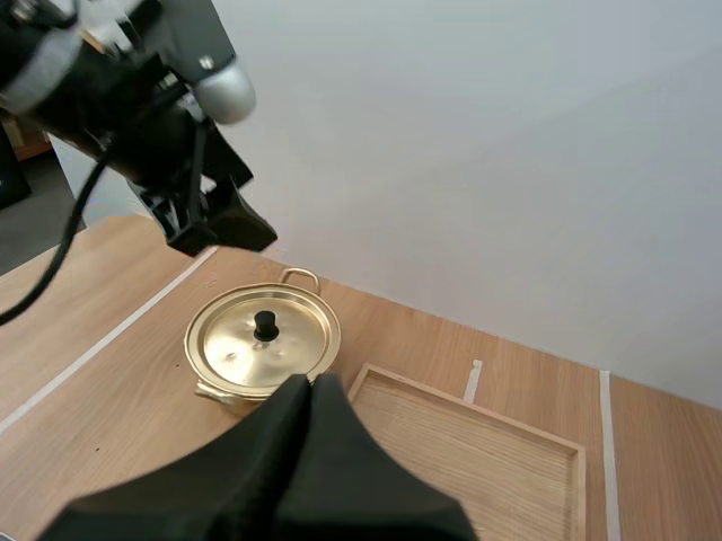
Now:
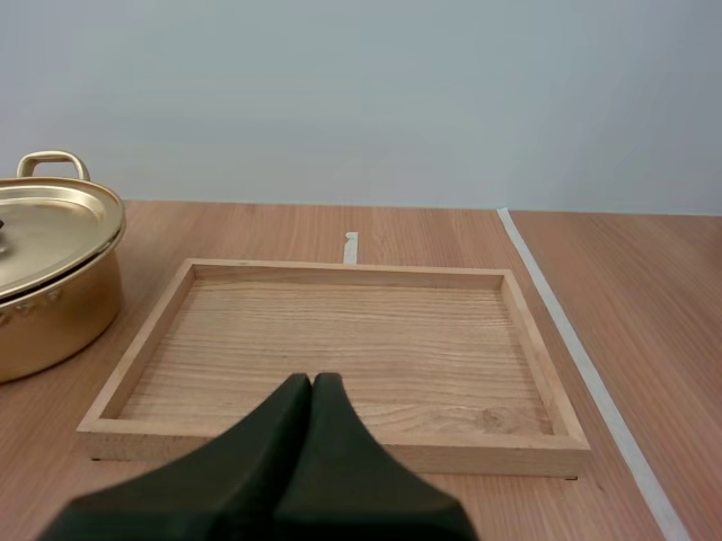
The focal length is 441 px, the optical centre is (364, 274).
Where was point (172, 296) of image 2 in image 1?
[354, 394]
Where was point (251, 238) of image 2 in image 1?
[406, 344]
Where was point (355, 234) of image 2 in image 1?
[480, 364]
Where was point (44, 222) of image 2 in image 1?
[297, 333]
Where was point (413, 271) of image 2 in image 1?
[512, 423]
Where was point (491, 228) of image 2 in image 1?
[588, 388]
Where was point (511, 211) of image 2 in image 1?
[612, 376]
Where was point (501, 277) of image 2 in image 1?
[575, 451]
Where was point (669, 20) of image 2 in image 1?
out of view
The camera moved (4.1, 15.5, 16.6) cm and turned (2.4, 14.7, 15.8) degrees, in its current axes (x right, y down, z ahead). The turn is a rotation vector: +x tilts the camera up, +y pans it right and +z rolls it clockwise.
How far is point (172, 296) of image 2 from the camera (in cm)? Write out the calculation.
In image 1: (354, 394)
Lens distortion: small
Without the rotation = (354, 394) rotated by (-2.4, -14.7, -15.8) degrees = (276, 432)
Disparity in y = 432 - 296 = 136 px
Pixels from centre = 432 - 274 = 158 px
Depth = (focal length * move down - pixels from centre * move ahead) / disparity = (441 * 15.5 - 158 * 16.6) / 136 = (6835.5 - 2622.8) / 136 = 4212.7 / 136 = 31.0 cm
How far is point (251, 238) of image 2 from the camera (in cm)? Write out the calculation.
In image 1: (406, 344)
Lens distortion: small
Without the rotation = (406, 344) rotated by (-2.4, -14.7, -15.8) degrees = (314, 365)
Disparity in y = 365 - 238 = 127 px
Pixels from centre = 365 - 274 = 91 px
Depth = (focal length * move down - pixels from centre * move ahead) / disparity = (441 * 15.5 - 91 * 16.6) / 127 = (6835.5 - 1510.6) / 127 = 5324.9 / 127 = 41.9 cm
